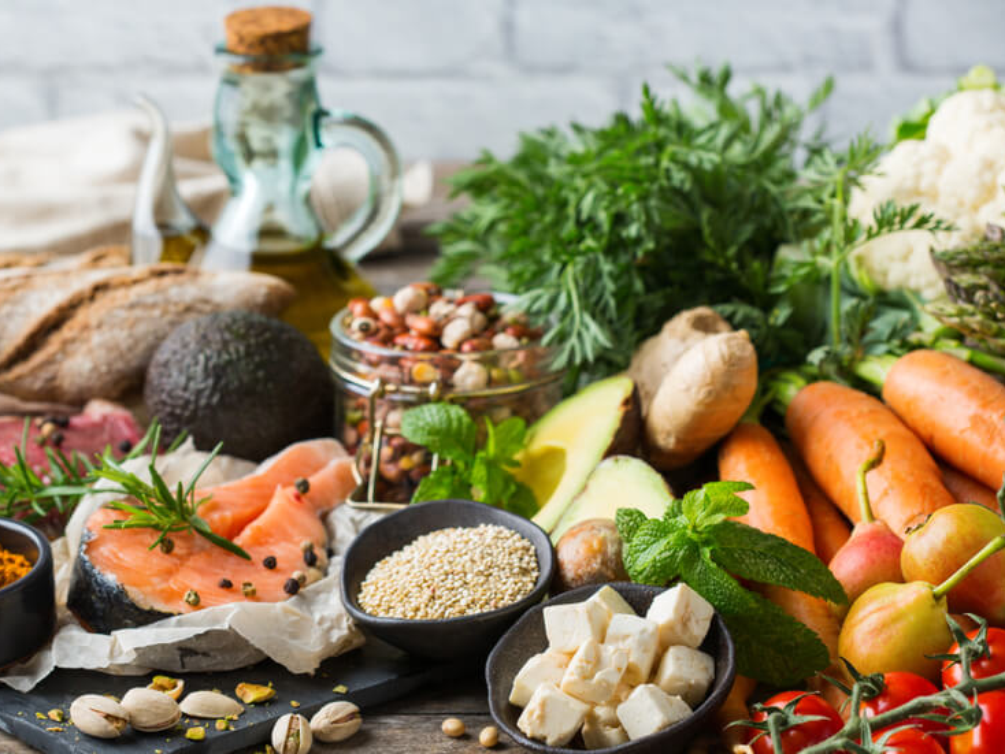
- From the camera's point of view, which is nearer: the salmon steak or the leafy green at (x=635, y=215)?
- the salmon steak
- Looking at this photo, what's the depth of the glass jar of beans in mm? Roughly is fine.
- 807 millimetres
- Depth-wise, which is further back, point (x=685, y=552) or the loaf of bread?
- the loaf of bread
- Estimate the camera's range to point (x=306, y=407). (Unit: mm) Roughly is fine.
- 858 millimetres
